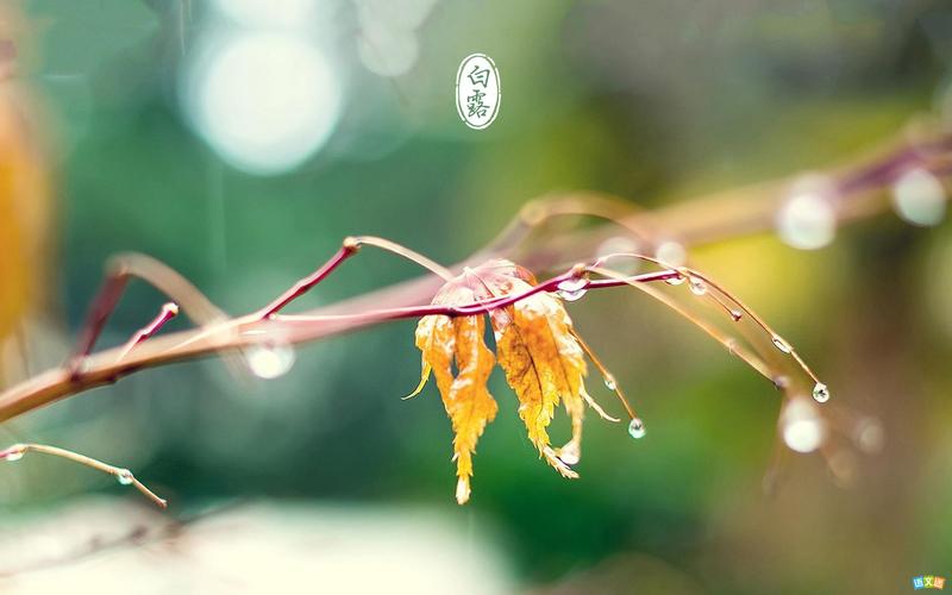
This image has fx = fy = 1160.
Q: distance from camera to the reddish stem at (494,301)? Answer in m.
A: ~0.23 metres
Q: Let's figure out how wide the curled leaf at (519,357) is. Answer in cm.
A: ~4 centimetres
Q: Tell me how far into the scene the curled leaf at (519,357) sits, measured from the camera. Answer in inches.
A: ~9 inches
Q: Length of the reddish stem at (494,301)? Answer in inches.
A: ~3 inches
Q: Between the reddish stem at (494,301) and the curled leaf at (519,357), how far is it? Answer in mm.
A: ~13 millimetres
